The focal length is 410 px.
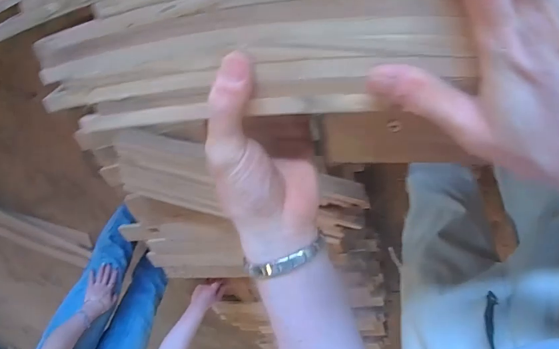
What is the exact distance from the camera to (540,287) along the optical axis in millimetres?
393

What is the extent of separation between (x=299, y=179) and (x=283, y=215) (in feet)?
0.088

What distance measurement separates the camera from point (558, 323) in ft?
1.147

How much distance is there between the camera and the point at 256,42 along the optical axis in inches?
8.06

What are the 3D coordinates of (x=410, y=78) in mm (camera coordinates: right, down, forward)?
(60, -46, 183)

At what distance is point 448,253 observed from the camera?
541mm

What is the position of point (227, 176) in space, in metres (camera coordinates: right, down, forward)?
(-0.030, 0.001, 0.237)

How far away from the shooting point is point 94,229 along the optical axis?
6.176ft

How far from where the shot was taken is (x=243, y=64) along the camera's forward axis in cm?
21.3

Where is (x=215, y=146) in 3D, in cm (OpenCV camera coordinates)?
(-3.6, -1.6, 22.9)

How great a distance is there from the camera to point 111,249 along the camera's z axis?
45.14 inches

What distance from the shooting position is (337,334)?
29.6cm

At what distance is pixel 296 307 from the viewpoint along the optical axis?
0.961 ft
